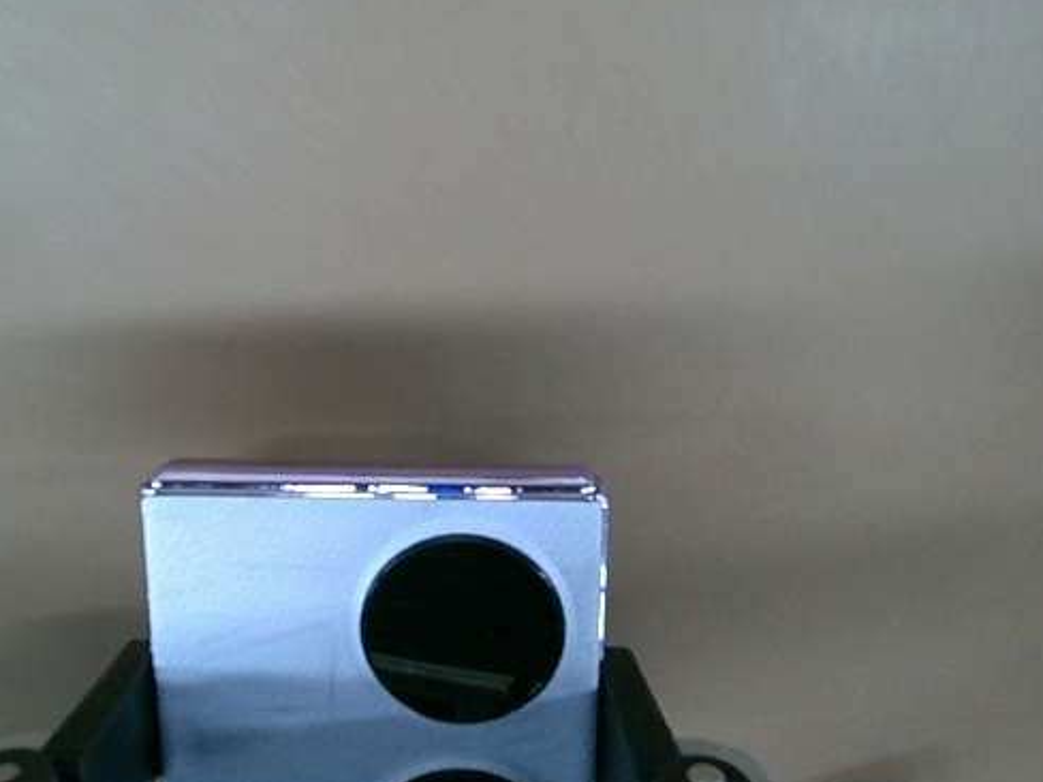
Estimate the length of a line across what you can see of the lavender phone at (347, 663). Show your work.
Physical size ~ 7.0 cm
Endpoints: (154, 663), (599, 663)
Size in the image = 599 - 154 = 445 px
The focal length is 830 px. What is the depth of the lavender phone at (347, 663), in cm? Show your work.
Distance = focal length * physical size / size in the image = 830 * 7.0 / 445 = 13.1 cm
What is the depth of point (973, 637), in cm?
24.0
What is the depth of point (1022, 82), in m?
0.21
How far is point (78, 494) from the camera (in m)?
0.18
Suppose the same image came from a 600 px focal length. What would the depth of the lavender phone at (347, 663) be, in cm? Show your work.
Distance = focal length * physical size / size in the image = 600 * 7.0 / 445 = 9.4 cm
